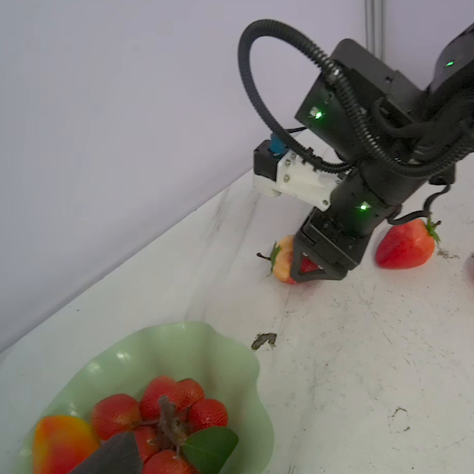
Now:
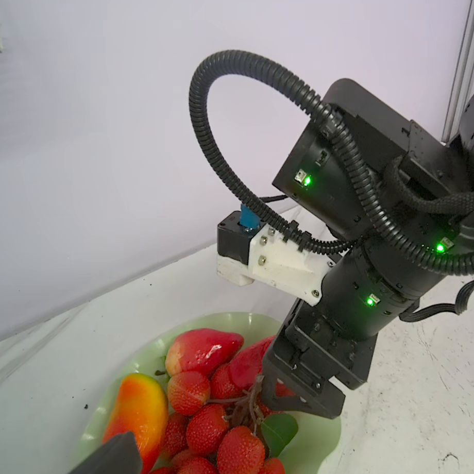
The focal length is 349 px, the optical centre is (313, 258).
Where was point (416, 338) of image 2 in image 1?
[357, 298]
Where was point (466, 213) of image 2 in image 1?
moved
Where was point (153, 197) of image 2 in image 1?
[53, 216]
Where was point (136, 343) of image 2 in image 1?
[67, 377]
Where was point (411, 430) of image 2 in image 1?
[359, 395]
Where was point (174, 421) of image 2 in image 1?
hidden
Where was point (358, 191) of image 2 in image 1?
moved
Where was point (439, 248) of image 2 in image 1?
moved
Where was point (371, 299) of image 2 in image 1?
moved
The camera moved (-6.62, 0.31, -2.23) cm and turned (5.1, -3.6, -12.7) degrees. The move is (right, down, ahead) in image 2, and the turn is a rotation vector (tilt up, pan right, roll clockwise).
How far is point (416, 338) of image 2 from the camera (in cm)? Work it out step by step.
Match in image 1: (357, 298)
Lens distortion: small, but non-square pixels can throw off triangulation
Depth by eye: about 44.3 cm
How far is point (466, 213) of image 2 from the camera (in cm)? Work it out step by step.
Match in image 1: it moved, so can't triangulate
Depth by eye: about 16.4 cm
